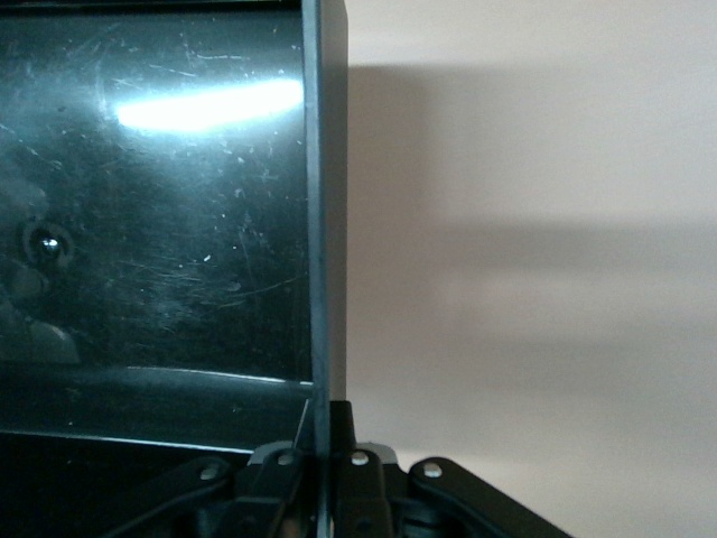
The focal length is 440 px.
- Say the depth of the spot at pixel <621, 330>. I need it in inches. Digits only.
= 10.5
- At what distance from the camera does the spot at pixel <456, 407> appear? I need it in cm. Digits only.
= 30.2
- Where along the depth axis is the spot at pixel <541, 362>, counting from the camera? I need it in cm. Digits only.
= 28.2
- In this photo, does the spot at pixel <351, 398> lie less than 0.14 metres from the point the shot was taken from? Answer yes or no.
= no
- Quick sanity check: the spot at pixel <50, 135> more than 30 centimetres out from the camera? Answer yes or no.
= no
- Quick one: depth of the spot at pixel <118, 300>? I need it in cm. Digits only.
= 22.2
